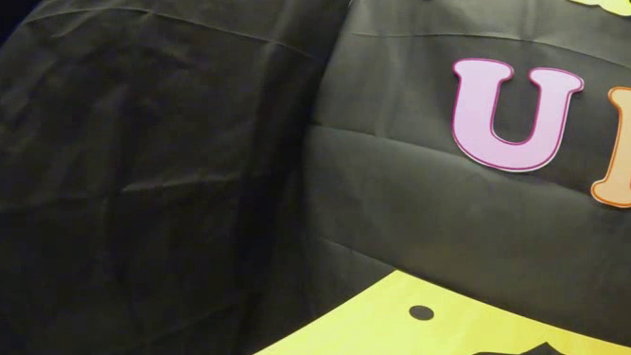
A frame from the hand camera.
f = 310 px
Operator: Please estimate how far the spot at pixel (551,199) lies from the spot at pixel (554,84). Use meters. Return JSON.
Robot: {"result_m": 0.320}
Operator: Please report the distance between the lens and the spot at pixel (551,199). Use meters. Return JSON.
Robot: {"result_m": 0.511}
Operator: What's the distance to the spot at pixel (545,171) from the camera position, in meters? Return JSON.
Robot: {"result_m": 0.525}
Operator: Quick sanity check: the spot at pixel (554,84) more than 0.31 m out from the camera? Return JSON.
Robot: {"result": true}
Operator: What's the distance from my viewpoint to the spot at pixel (446,186), in meters? Return JSON.
Robot: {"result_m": 0.698}
Operator: What distance separates the spot at pixel (602,72) from the camera, in meters? Return JSON.
Robot: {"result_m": 0.421}
Operator: Between the spot at pixel (602,72) and the spot at pixel (619,84), what's the distance, in meters? Return JSON.
Robot: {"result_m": 0.054}
